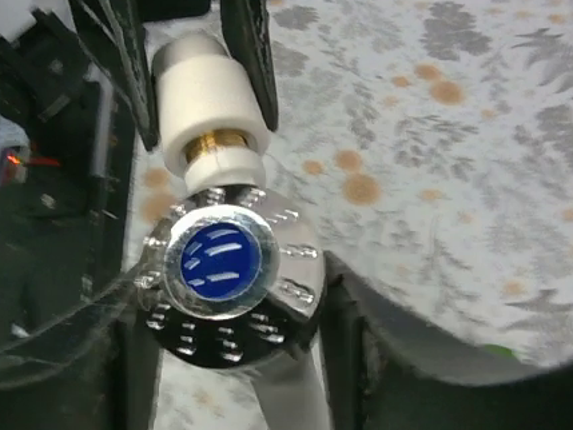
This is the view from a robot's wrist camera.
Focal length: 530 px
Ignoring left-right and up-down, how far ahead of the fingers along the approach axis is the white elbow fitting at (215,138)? 0.043 m
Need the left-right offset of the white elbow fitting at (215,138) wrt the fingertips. left 0.008 m
